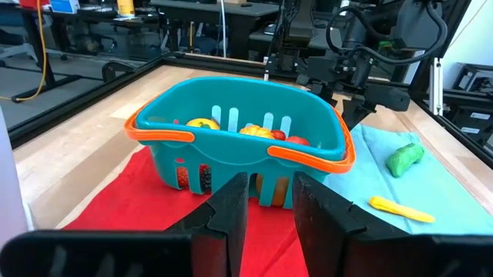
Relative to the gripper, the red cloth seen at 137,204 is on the left.
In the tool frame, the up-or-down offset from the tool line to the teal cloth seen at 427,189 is 127 mm down.
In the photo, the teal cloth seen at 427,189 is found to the right of the gripper.
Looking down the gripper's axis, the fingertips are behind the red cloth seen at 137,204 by 137 mm.
